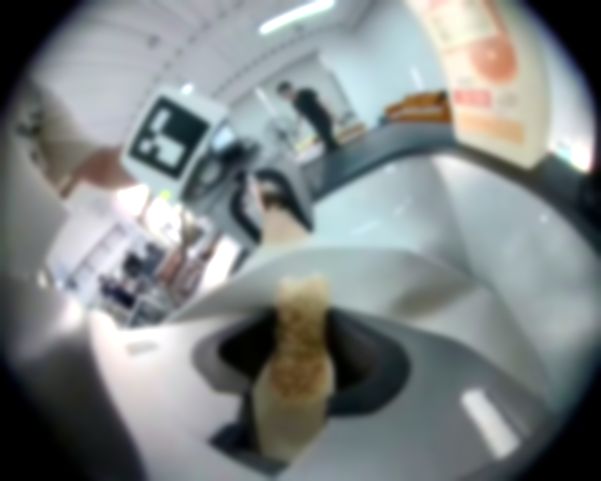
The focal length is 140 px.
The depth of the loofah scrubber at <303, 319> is 93 millimetres.
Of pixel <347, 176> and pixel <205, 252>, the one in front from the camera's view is pixel <347, 176>.
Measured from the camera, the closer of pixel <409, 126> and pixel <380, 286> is pixel <380, 286>.
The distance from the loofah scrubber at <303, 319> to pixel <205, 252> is 3774 millimetres.
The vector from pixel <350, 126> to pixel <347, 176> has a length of 3392 millimetres.
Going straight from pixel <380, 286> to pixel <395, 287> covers 17 millimetres.
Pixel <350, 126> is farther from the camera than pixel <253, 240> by 2325 millimetres.
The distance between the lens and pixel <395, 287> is 133 millimetres.
